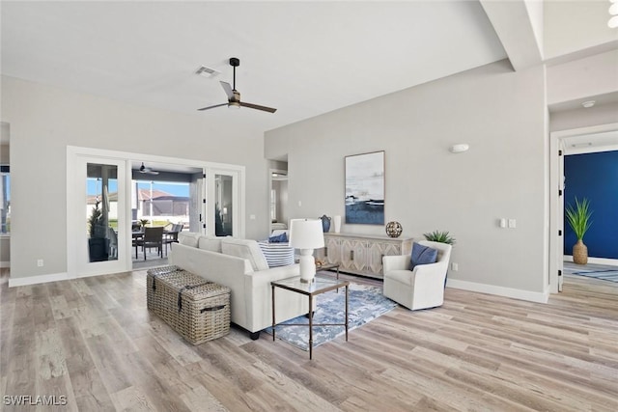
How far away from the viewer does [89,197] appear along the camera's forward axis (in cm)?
553

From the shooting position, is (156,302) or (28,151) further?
(28,151)

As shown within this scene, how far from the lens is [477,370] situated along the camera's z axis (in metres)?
2.31

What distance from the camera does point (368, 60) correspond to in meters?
4.16

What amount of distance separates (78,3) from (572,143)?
27.2 feet

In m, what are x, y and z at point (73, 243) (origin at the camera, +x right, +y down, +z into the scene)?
(-4.21, 0.67, 5.28)

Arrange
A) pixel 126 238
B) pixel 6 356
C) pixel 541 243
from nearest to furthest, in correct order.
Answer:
pixel 6 356
pixel 541 243
pixel 126 238

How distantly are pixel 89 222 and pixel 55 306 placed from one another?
7.15 feet

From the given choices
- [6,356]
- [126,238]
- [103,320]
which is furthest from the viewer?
[126,238]

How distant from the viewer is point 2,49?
3.87 m

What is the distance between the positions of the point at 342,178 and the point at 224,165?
9.95 feet

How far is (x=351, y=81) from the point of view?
4.89m

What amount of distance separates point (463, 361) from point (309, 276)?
1.48 metres

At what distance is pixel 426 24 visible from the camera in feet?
10.9

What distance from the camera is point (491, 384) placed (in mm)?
2141

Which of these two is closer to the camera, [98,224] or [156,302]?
[156,302]

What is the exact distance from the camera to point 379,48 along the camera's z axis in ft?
12.6

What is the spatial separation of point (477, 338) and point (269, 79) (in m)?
4.46

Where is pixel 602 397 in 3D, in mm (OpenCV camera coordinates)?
(1995, 1301, 2010)

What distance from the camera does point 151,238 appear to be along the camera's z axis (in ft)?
23.4

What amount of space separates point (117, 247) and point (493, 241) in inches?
262

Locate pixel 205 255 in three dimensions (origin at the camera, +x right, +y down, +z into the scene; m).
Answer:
(-1.21, 0.57, 3.44)

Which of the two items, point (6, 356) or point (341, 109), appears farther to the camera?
point (341, 109)
